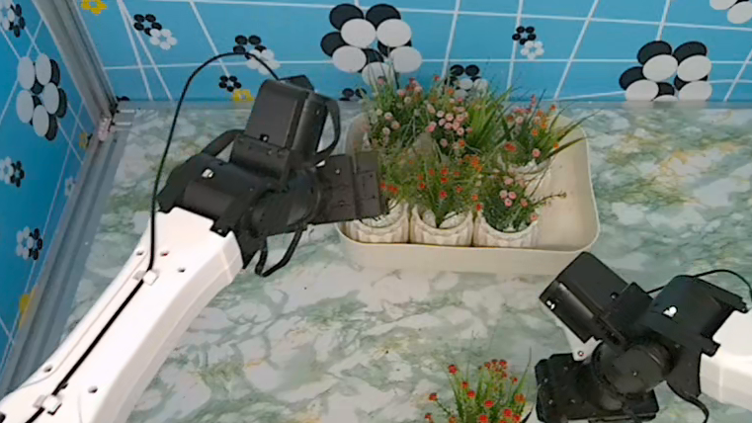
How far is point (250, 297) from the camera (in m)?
1.01
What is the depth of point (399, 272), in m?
1.02
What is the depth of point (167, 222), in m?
0.52
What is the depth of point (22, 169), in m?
1.03
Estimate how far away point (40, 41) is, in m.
1.08
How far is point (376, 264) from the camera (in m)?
1.02
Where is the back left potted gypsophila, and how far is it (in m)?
(400, 117), 1.028 m
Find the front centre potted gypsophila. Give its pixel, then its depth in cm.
(479, 417), 73.8 cm
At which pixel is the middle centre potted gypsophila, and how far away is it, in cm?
(509, 195), 93.2 cm
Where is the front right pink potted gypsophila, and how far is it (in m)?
(470, 125), 0.998 m
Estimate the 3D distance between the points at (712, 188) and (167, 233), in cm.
88.3
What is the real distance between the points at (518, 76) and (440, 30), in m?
0.16
